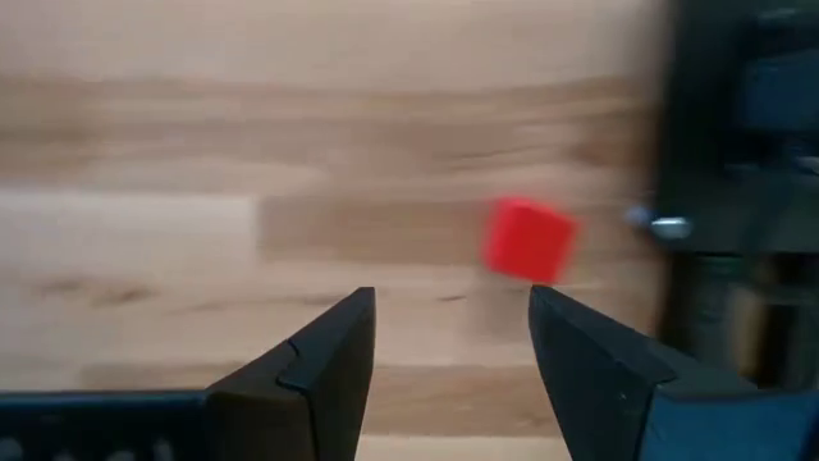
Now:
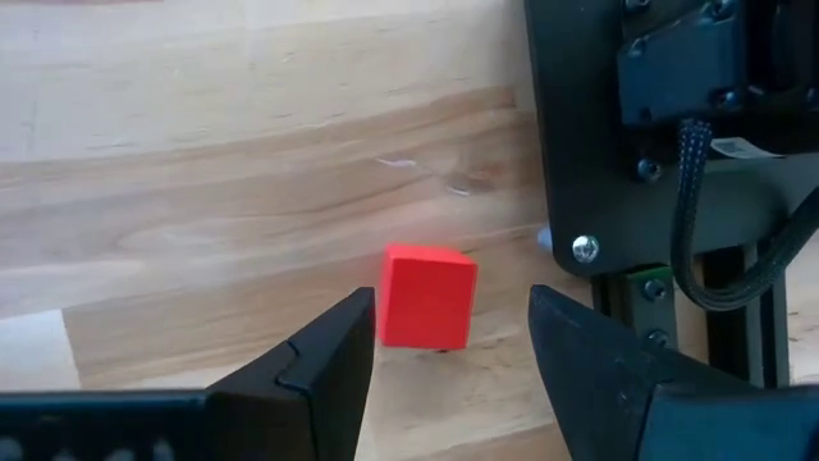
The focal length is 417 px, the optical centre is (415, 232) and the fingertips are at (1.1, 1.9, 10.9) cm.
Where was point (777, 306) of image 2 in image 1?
out of view
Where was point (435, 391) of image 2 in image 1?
[514, 320]
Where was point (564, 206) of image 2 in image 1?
[666, 189]
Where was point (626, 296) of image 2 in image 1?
[699, 275]
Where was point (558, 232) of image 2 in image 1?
[657, 210]
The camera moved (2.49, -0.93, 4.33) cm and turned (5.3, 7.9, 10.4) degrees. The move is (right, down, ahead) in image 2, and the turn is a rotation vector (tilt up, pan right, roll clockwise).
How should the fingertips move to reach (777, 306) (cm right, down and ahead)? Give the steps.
Same point in image 1: out of view, so can't triangulate
Depth by eye ≈ 18.8 cm
Right of the camera ≈ 16.6 cm
Down from the camera ≈ 3.4 cm
Offset = (right, down, depth) - fingertips = (16.6, 3.4, 18.8) - (1.1, 1.9, 10.9) = (15.5, 1.5, 7.9) cm
Would the fingertips close on that exact spot? no
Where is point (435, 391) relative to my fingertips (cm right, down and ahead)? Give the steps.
Same point in image 1: (514, 320)
Lens distortion: small
With the camera's turn undone = (514, 320) rotated by (-5.3, -7.9, -10.4) degrees = (474, 344)
Shift in y = 344 - 391 = -47 px
Pixels from centre = 344 - 232 = 112 px
Depth = (focal length · move down - pixels from centre · move ahead) / shift = (417 · (-0.93) - 112 · 4.33) / (-47) = (-387.81 - 484.96) / (-47) = -872.77 / (-47) = 18.6 cm
Right of the camera = (x - centre x) · depth / focal length = (435 - 415) · 18.6 / 417 = 0.9 cm
Down from the camera = (y - centre y) · depth / focal length = (391 - 232) · 18.6 / 417 = 7.1 cm
Offset = (right, down, depth) - fingertips = (0.9, 7.1, 18.6) - (1.1, 1.9, 10.9) = (-0.2, 5.2, 7.7) cm
Would the fingertips close on that exact spot? no
